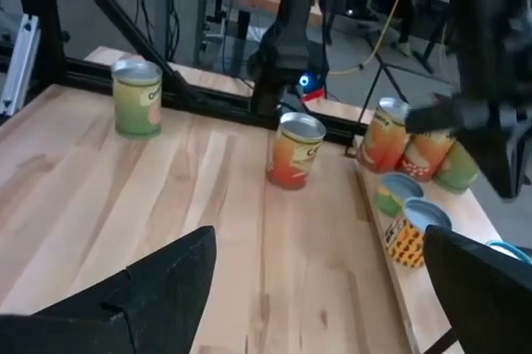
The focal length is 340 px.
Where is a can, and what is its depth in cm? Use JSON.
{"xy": [302, 130], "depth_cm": 48.0}
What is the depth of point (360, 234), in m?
0.493
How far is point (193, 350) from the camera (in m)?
0.316
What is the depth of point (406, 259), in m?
0.407
